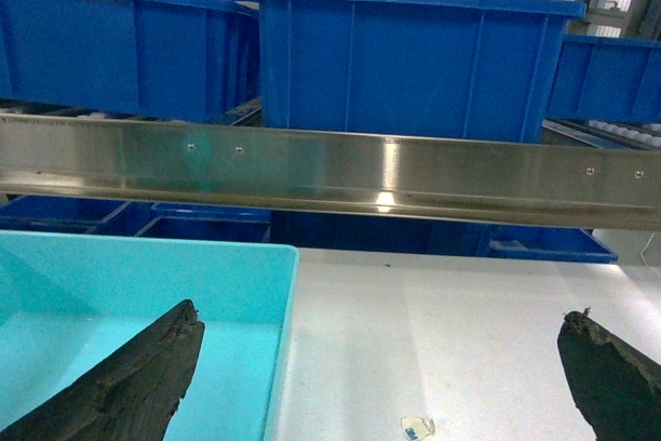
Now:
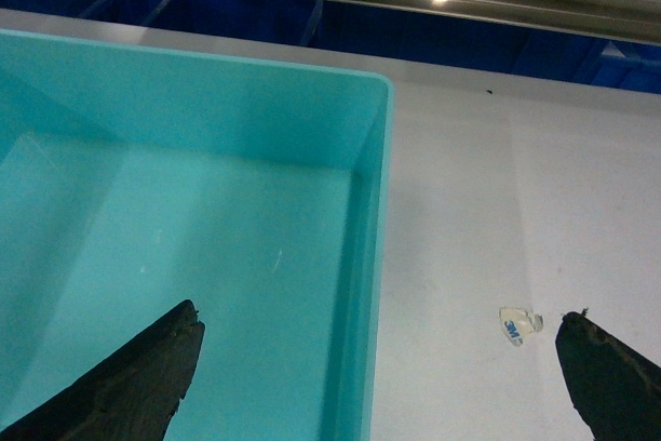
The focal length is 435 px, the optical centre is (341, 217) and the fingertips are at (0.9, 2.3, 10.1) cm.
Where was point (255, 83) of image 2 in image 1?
[203, 259]
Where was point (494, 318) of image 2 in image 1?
[396, 426]
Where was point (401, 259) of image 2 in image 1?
[319, 387]
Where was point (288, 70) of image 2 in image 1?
[226, 247]
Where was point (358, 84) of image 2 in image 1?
[274, 254]
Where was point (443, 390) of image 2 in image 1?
out of view
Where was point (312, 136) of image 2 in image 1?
[245, 297]
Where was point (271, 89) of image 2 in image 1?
[214, 262]
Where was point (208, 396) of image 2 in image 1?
out of view
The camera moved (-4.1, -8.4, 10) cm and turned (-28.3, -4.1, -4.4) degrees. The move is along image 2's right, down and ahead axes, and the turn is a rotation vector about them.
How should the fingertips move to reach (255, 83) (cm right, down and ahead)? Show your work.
In image 1: (203, 259)
Lens distortion: small
With the camera's turn undone = (203, 259) rotated by (28.3, 4.1, 4.4) degrees = (233, 25)
Disparity in y = 25 − 83 = -58 px
Pixels from centre = 25 − 217 = -192 px
Depth = (focal length × move down − pixels from centre × move ahead) / disparity = (435 × (-8.4) − (-192) × 10) / (-58) = (-3654 − (-1920)) / (-58) = -1734 / (-58) = 29.9 cm
Right of the camera = (x − centre x) × depth / focal length = (255 − 341) × 29.9 / 435 = -5.9 cm
Down from the camera = (y − centre y) × depth / focal length = (83 − 217) × 29.9 / 435 = -9.2 cm
Offset = (right, down, depth) − fingertips = (-5.9, -9.2, 29.9) − (0.9, 2.3, 10.1) = (-6.8, -11.5, 19.8) cm
Is that point where the fingertips would close? no
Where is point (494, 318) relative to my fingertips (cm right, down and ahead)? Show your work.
In image 1: (396, 426)
Lens distortion: small
With the camera's turn undone = (396, 426) rotated by (28.3, 4.1, 4.4) degrees = (414, 202)
Disparity in y = 202 − 318 = -116 px
Pixels from centre = 202 − 217 = -15 px
Depth = (focal length × move down − pixels from centre × move ahead) / disparity = (435 × (-8.4) − (-15) × 10) / (-116) = (-3654 − (-150)) / (-116) = -3504 / (-116) = 30.2 cm
Right of the camera = (x − centre x) × depth / focal length = (494 − 341) × 30.2 / 435 = 10.6 cm
Down from the camera = (y − centre y) × depth / focal length = (318 − 217) × 30.2 / 435 = 7.0 cm
Offset = (right, down, depth) − fingertips = (10.6, 7.0, 30.2) − (0.9, 2.3, 10.1) = (9.7, 4.7, 20.1) cm
Is that point where the fingertips would close? no
